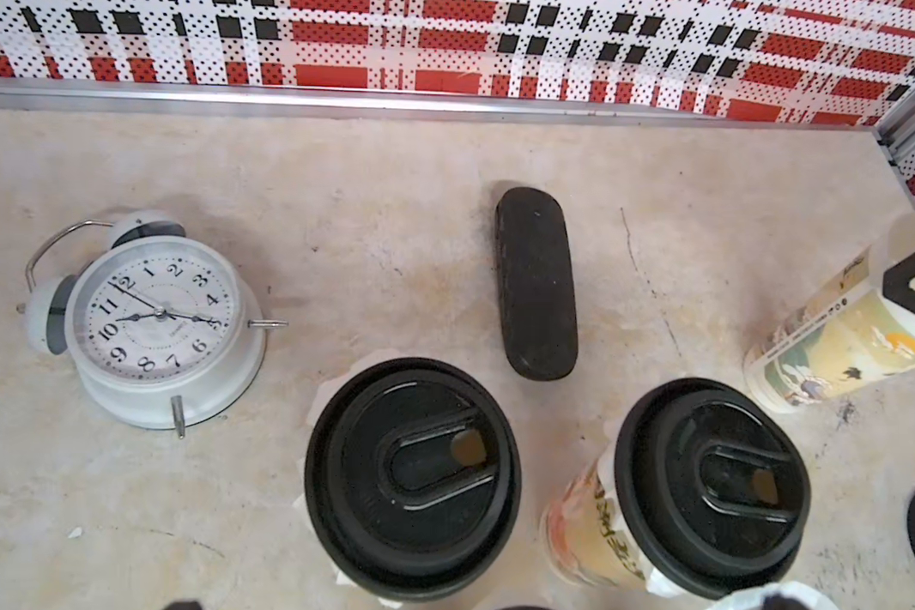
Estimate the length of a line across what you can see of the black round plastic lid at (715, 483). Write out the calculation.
Real size ≈ 8.1 cm
Endpoints: (639, 546), (780, 430)
Apparent size = sqrt((780 - 639)^2 + (546 - 430)^2) = 183 px
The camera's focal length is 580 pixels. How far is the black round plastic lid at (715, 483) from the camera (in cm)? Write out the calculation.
Distance = focal length * real size / apparent size = 580 * 8.1 / 183 = 25.7 cm
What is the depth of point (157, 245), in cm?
38.5
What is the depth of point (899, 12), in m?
0.599
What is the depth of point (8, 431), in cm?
36.3
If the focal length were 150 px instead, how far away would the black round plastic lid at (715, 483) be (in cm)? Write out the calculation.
Distance = focal length * real size / apparent size = 150 * 8.1 / 183 = 6.6 cm
